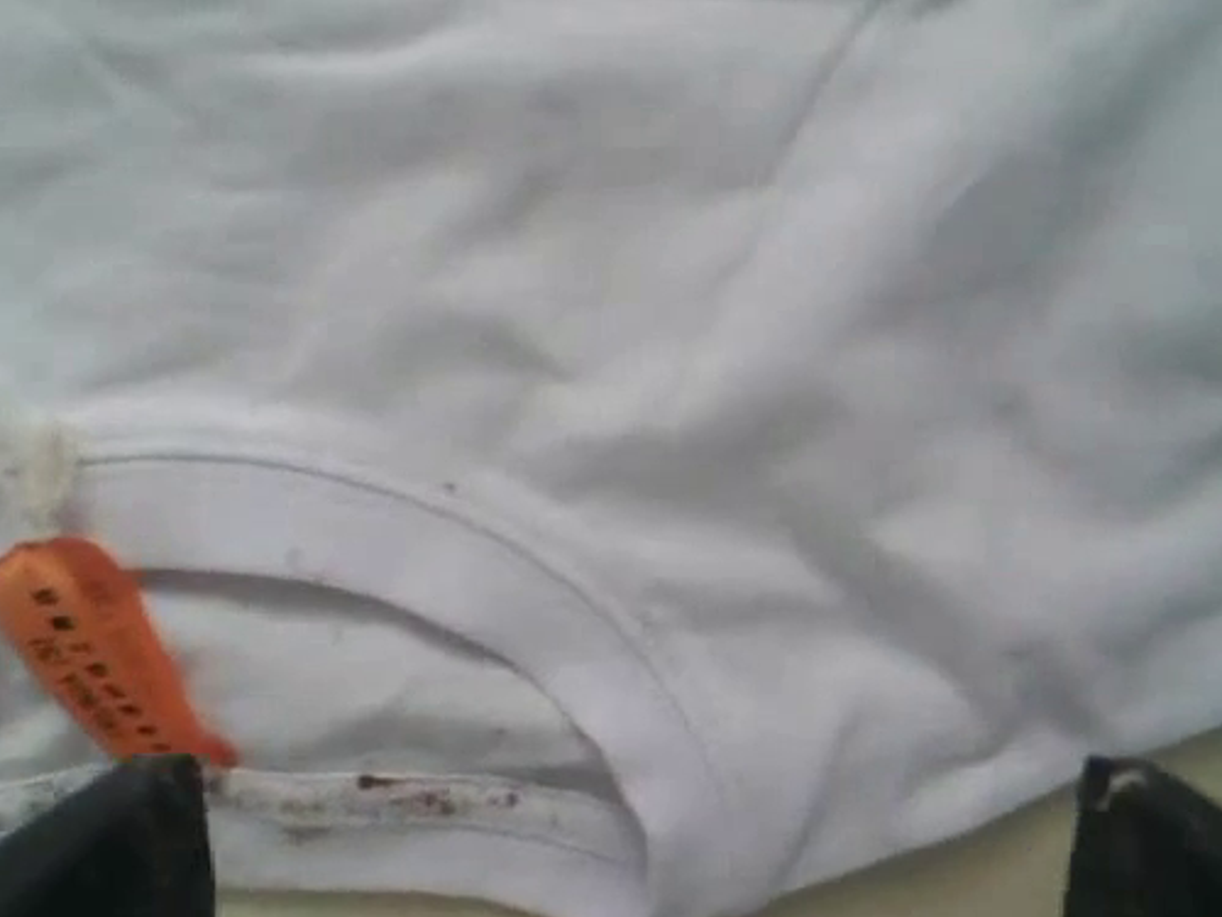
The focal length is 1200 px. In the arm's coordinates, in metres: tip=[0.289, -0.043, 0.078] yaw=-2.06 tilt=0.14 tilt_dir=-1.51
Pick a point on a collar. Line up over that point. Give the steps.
Collar: at (472, 580)
Going straight down, the gripper lands at: (579, 548)
Error right in the picture ≈ -0.019 m
Error up in the picture ≈ -0.005 m
Picture right, in the arm's axes = (cos(yaw), sin(yaw)) = (cos(-2.06), sin(-2.06)) = (-0.470, -0.883)
Picture up, in the arm's axes = (-sin(yaw), cos(yaw)) = (0.883, -0.470)
Move = error right × picture right + error up × picture up = -0.019 × (-0.470, -0.883) + (-0.005) × (0.883, -0.470) = (0.005, 0.019) m
Target = tip + move = (0.289, -0.043) + (0.005, 0.019) = (0.294, -0.024) m
Length of the move = √(0.005² + 0.019²) = 0.01965 m
Lined up already (within 0.02 m)? 0.01965 < 0.02, so yes
